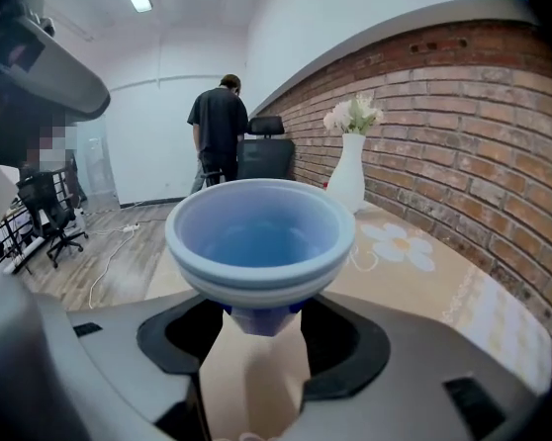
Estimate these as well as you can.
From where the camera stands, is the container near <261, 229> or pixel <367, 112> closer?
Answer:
The container near <261, 229>
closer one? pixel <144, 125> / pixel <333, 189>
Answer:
Pixel <333, 189>
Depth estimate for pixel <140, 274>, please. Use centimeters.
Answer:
94.0 centimeters
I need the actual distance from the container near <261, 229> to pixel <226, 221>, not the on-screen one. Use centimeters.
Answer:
2.6 centimeters
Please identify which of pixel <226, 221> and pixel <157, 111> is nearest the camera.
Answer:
Pixel <226, 221>
